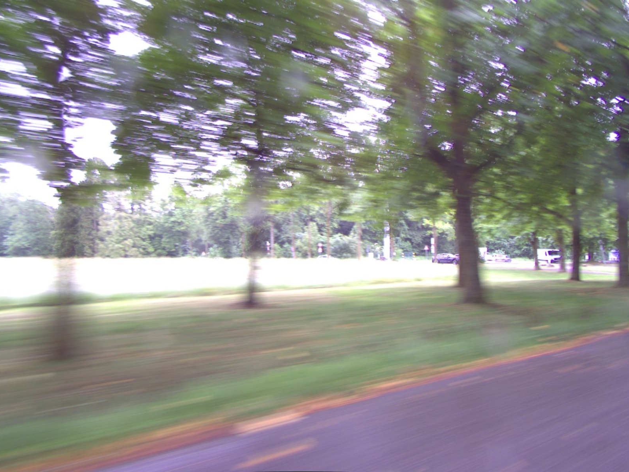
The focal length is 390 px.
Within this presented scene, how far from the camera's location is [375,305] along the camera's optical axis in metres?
10.4

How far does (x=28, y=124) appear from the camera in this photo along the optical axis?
10226mm

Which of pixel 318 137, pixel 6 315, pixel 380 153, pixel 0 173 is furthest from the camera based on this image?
pixel 380 153

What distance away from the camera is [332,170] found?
1466 cm

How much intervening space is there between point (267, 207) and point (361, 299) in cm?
675

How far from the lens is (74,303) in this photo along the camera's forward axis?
555 cm

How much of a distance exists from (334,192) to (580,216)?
60.1ft

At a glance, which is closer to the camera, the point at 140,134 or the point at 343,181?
the point at 140,134

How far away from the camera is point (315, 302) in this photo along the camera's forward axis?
11217 millimetres

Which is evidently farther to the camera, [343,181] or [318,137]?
[343,181]

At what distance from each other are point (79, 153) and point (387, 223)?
12.4m

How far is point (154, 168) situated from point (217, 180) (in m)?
2.80

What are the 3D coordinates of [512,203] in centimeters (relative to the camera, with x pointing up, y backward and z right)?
(149, -1917, 961)

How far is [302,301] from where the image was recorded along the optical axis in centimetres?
1141

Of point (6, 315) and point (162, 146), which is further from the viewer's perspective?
point (162, 146)

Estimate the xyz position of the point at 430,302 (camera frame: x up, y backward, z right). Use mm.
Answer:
(-1730, -10622, 3148)

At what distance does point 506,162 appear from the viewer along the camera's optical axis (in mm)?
18000

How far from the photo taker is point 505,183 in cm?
1751

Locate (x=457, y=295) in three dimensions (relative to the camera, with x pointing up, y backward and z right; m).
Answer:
(-1.94, -13.32, 4.85)

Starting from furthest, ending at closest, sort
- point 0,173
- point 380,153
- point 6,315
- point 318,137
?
point 380,153
point 0,173
point 6,315
point 318,137

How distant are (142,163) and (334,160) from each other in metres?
6.40

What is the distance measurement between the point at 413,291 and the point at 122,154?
11036mm

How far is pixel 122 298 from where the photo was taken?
13.3 metres
